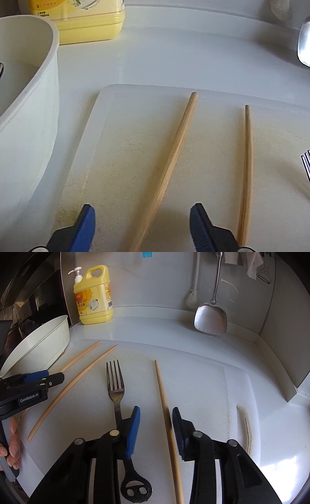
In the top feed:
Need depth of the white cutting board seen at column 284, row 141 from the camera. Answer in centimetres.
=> 17
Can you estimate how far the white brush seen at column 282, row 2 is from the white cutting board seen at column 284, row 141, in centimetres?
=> 29
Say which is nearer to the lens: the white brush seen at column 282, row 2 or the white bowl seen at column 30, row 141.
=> white bowl
